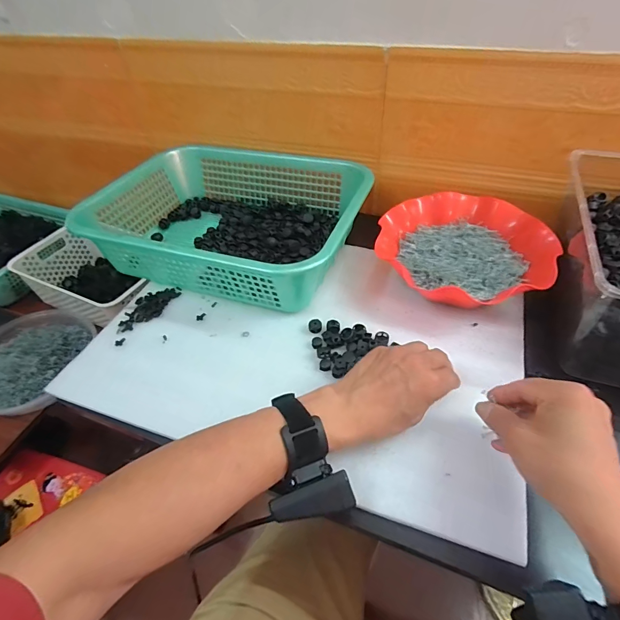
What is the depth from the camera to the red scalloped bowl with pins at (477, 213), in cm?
54.3
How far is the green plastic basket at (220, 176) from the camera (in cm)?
59.9
